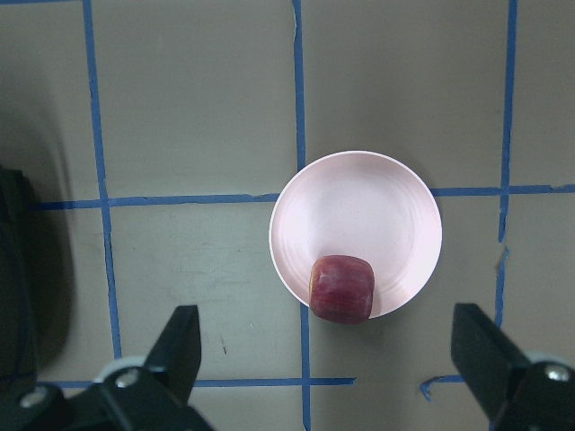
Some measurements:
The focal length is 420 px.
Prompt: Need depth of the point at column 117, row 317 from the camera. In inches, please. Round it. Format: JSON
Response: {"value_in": 21}

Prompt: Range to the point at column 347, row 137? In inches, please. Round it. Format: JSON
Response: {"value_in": 19}

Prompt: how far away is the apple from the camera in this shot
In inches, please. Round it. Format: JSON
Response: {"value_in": 17}

